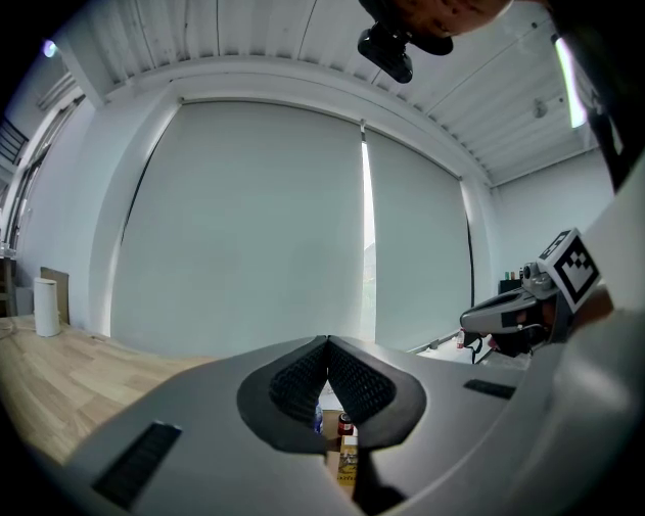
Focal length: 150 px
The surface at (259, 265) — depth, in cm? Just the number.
82.2

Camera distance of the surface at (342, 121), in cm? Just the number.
112.7

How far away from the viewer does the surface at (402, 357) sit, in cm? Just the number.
6.9

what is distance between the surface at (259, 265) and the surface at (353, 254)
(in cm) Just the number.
59.3

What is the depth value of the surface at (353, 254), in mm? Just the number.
1017

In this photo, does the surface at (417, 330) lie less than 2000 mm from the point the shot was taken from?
Yep.

